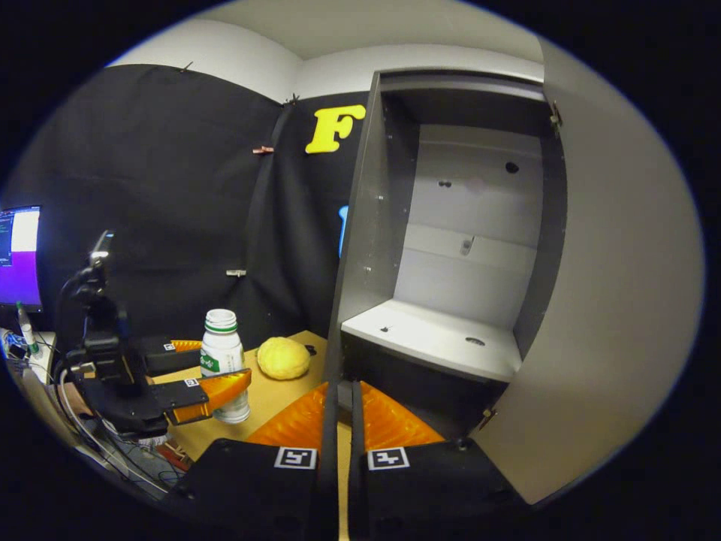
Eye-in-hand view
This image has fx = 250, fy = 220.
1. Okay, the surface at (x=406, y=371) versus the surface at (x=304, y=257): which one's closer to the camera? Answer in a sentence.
Between the surface at (x=406, y=371) and the surface at (x=304, y=257), the one more in the foreground is the surface at (x=406, y=371).
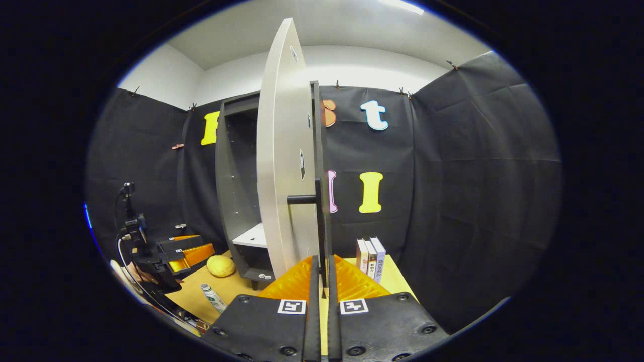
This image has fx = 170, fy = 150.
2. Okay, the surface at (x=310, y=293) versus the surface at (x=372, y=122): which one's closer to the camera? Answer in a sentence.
Between the surface at (x=310, y=293) and the surface at (x=372, y=122), the one more in the foreground is the surface at (x=310, y=293).
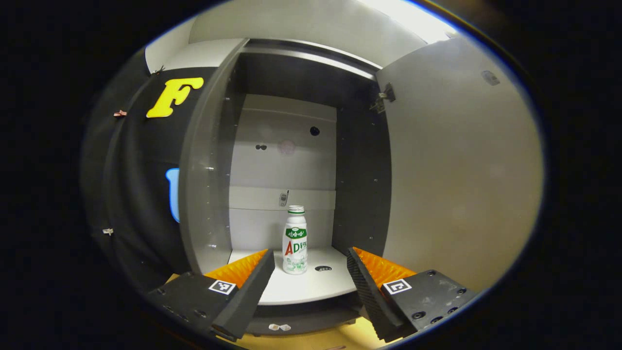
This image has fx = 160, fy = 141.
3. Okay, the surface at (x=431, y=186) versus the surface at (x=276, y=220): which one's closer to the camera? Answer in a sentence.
Between the surface at (x=431, y=186) and the surface at (x=276, y=220), the one more in the foreground is the surface at (x=431, y=186).
